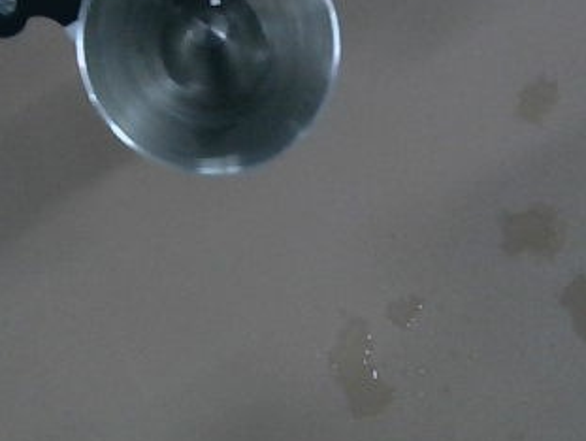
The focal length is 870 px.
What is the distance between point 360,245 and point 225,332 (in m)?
0.060

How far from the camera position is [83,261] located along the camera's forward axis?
0.339 m

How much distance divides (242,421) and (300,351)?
33mm

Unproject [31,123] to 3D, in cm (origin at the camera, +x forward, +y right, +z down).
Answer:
(35.4, -10.6, -3.9)

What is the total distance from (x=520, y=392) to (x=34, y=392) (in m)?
0.179

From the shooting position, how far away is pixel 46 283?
0.339 m

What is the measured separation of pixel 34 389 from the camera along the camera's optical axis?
1.083 feet

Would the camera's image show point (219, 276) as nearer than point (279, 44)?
No

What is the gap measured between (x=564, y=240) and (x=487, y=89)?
0.065 m

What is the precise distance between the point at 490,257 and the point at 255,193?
9.3 cm

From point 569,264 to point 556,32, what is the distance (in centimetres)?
9.2

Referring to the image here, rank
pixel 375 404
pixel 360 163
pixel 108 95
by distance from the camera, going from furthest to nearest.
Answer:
pixel 360 163 → pixel 375 404 → pixel 108 95

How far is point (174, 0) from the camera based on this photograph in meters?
0.179

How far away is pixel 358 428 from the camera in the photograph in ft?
1.027

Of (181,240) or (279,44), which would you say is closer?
(279,44)

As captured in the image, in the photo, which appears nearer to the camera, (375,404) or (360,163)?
(375,404)

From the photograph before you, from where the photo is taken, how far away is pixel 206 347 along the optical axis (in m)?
0.326

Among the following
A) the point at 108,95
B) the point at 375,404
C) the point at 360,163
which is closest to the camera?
the point at 108,95

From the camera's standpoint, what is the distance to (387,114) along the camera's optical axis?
33.8 centimetres

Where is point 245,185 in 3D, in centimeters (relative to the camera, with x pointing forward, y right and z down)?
(33.8, -1.8, -1.4)

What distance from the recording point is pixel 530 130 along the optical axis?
12.98 inches

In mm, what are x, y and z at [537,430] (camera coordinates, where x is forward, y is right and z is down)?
(306, 86, 74)

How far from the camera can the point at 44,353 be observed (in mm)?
333
